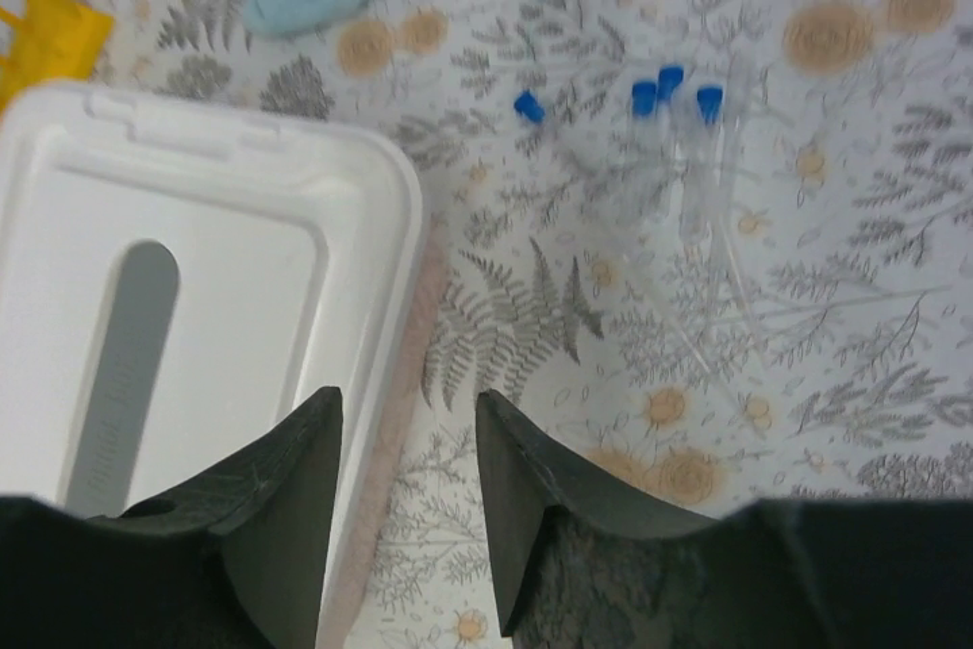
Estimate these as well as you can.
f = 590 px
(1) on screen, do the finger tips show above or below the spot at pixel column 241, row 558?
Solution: The finger tips appear above the spot at pixel column 241, row 558 in the image.
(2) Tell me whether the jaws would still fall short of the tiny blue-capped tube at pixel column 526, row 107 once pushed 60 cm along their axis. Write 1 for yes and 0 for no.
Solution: 0
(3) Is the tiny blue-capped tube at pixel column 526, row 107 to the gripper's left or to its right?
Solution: The tiny blue-capped tube at pixel column 526, row 107 lies to the gripper's right.
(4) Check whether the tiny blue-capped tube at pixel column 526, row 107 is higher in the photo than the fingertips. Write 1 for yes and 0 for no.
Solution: 1.
